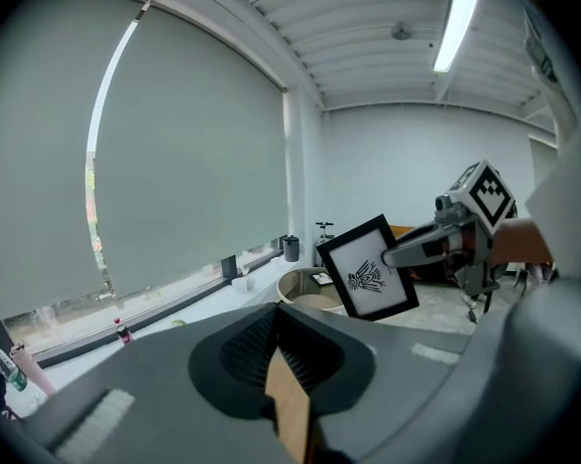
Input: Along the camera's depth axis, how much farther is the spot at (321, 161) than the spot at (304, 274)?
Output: Something like 91.5 centimeters.
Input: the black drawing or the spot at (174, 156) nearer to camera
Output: The black drawing sits closer.
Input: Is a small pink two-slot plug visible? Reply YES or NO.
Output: NO
